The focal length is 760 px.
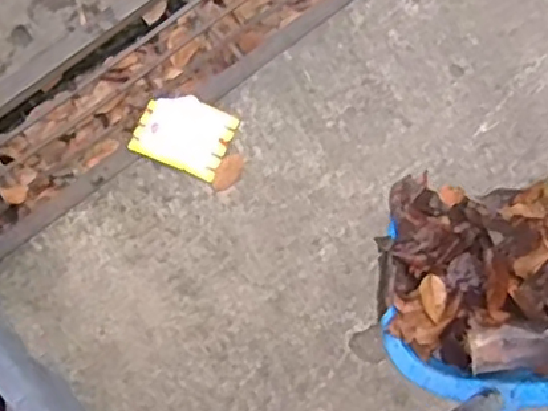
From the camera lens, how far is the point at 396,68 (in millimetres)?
1457

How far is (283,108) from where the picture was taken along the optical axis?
144.5 centimetres

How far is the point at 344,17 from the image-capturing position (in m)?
1.499

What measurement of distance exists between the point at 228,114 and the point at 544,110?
0.607 meters

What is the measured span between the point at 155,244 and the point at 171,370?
0.226 m

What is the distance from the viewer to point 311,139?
4.681 ft

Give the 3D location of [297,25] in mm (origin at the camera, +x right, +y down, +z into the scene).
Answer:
(47, -356, 1497)

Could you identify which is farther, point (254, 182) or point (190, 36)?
point (190, 36)

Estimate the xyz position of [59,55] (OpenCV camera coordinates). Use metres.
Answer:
(-0.415, -0.291, 1.480)

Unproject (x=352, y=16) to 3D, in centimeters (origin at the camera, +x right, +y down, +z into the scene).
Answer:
(15.5, -37.5, 149.9)

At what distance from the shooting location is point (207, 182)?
4.601 feet

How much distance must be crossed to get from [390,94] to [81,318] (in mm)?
703

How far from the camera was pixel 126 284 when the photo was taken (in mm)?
1358

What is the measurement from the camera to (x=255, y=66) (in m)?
1.467

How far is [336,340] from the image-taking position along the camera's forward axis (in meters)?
1.330

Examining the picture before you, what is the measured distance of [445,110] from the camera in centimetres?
143.3

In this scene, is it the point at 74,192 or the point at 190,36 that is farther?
the point at 190,36

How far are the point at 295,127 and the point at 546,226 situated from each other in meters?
0.641

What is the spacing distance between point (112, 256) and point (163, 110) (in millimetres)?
284

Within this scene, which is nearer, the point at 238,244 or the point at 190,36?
the point at 238,244

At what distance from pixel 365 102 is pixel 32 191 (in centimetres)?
65.2
